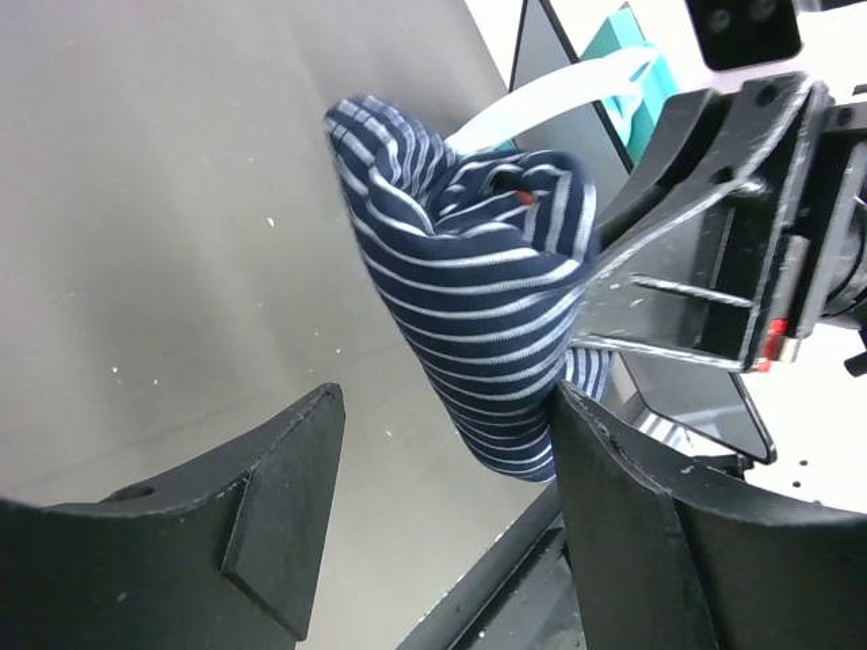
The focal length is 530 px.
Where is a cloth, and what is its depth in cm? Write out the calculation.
Pixel: (477, 244)
Opposite edges: (388, 306), (597, 247)
Size in the image = √((597 − 388)² + (306 − 247)²) = 217 px
Real size ≈ 5.1 cm
Depth = focal length × real size ÷ size in the image = 530 × 5.1 ÷ 217 = 12.5 cm
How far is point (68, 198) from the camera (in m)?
0.294
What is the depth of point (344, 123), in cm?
13.1
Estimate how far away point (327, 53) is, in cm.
51.3
